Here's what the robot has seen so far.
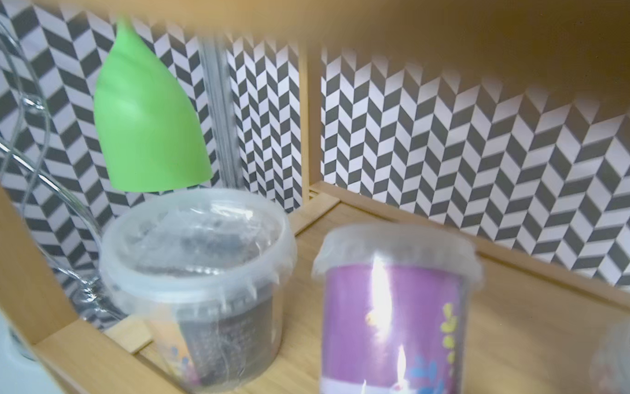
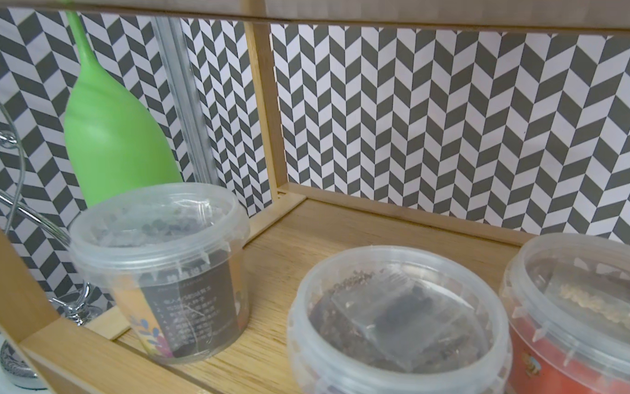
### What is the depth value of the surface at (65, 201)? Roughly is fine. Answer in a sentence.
From the lens, the surface at (65, 201) is about 21 inches away.

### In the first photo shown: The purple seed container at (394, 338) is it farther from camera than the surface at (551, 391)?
no

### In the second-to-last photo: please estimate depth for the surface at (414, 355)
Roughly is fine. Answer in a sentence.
Relative to the camera, the surface at (414, 355) sits at a depth of 3 inches.

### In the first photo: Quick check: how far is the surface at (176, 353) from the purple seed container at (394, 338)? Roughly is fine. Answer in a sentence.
The estimated distance from the purple seed container at (394, 338) to the surface at (176, 353) is 4 inches.

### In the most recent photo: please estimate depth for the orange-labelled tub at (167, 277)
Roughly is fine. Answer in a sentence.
Relative to the camera, the orange-labelled tub at (167, 277) sits at a depth of 5 inches.

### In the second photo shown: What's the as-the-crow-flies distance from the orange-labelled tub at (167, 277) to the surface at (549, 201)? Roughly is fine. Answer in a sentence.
The Euclidean distance from the orange-labelled tub at (167, 277) to the surface at (549, 201) measures 17 inches.

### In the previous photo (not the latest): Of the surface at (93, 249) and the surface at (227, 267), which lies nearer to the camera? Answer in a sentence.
Of the surface at (93, 249) and the surface at (227, 267), the camera is closer to the surface at (227, 267).

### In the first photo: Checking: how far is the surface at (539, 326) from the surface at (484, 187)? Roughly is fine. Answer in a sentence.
The real-world distance between the surface at (539, 326) and the surface at (484, 187) is approximately 10 inches.

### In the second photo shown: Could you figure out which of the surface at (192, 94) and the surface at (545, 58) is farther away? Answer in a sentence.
Between the surface at (192, 94) and the surface at (545, 58), the greater distance from the camera belongs to the surface at (192, 94).

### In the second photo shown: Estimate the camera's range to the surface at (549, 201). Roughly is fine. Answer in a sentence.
From the lens, the surface at (549, 201) is about 14 inches away.

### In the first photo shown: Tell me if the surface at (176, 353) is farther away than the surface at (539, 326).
no

